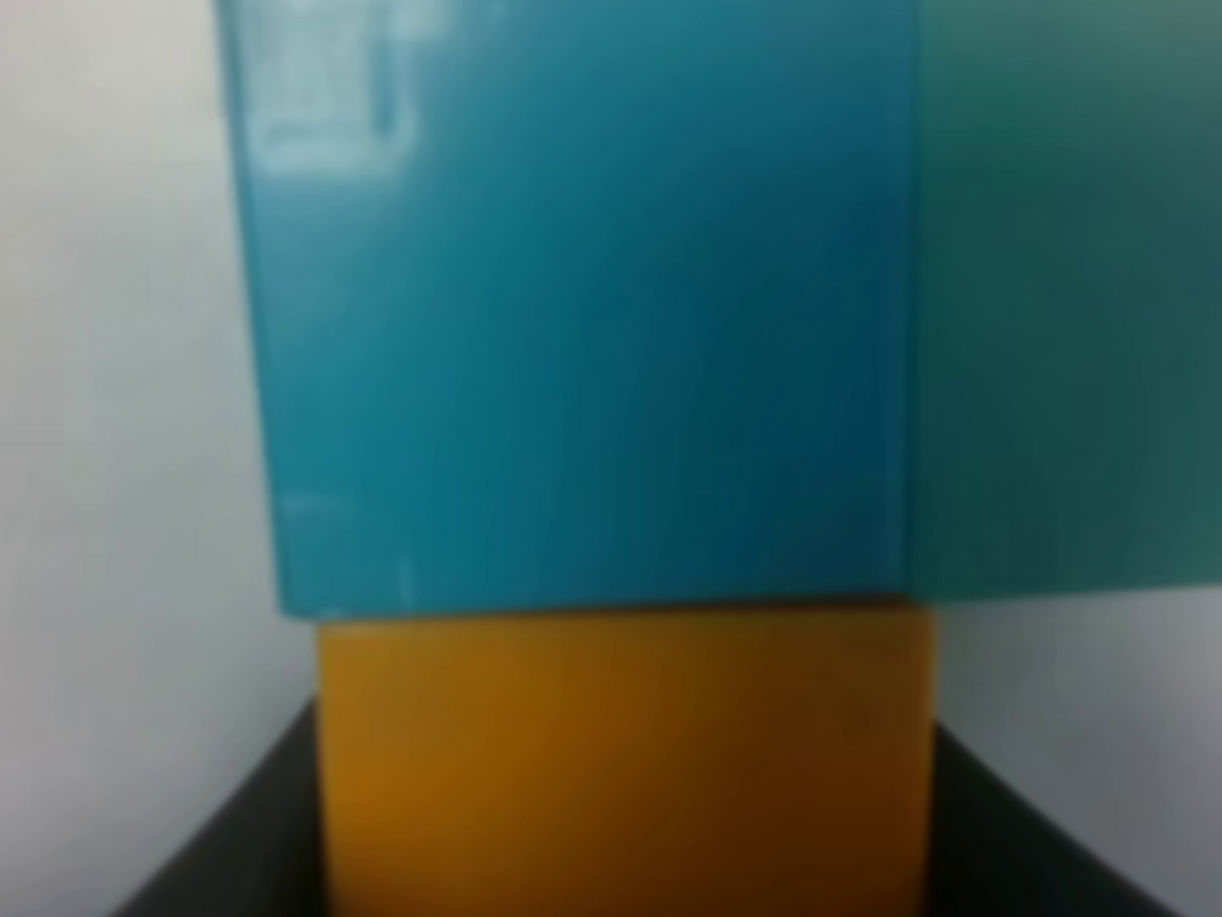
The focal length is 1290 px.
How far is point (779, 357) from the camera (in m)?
0.084
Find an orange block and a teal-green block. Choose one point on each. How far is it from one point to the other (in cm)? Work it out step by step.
Orange block: pixel (624, 765), depth ~ 9.0 cm
Teal-green block: pixel (1066, 274), depth ~ 8.7 cm
Gap across the image ~ 4.5 cm
Depth gap = 9.0 - 8.7 = 0.3 cm
Total distance = sqrt(gap across the image**2 + depth gap**2) = sqrt(4.5**2 + 0.3**2) = 4.5 cm
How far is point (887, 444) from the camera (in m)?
0.085
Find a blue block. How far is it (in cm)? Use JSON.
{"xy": [575, 298], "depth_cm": 8.2}
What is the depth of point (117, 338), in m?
0.119
